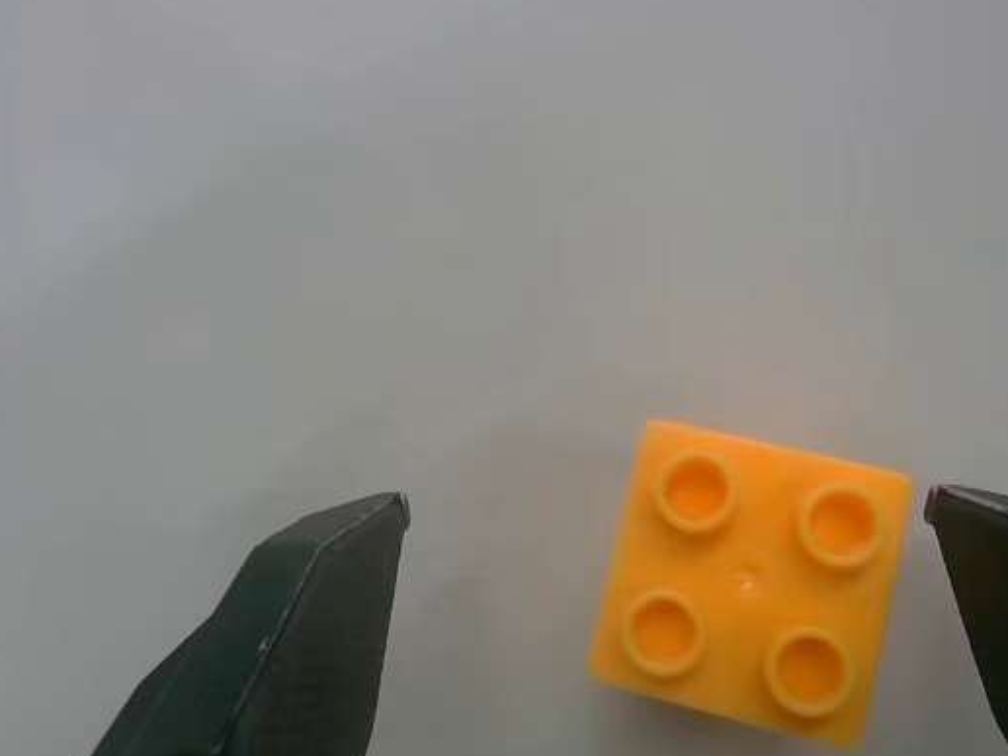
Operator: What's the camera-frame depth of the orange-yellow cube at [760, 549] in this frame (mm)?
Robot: 96
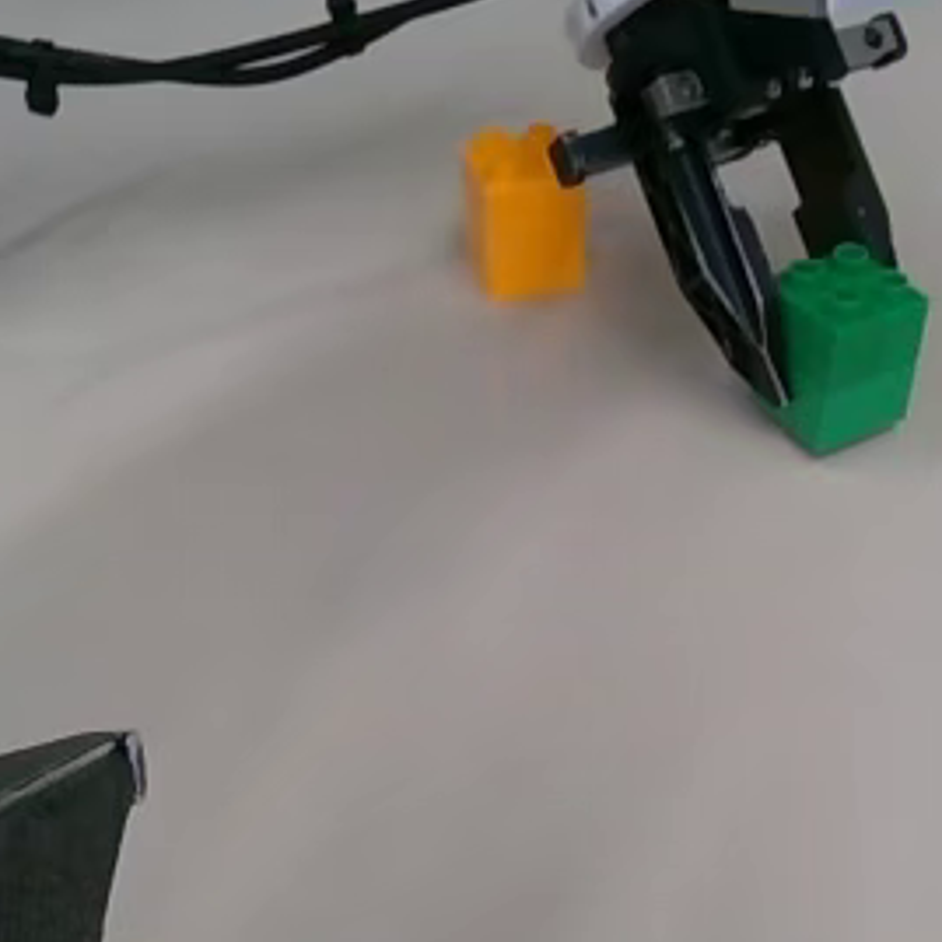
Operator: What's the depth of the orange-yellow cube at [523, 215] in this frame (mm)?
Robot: 396
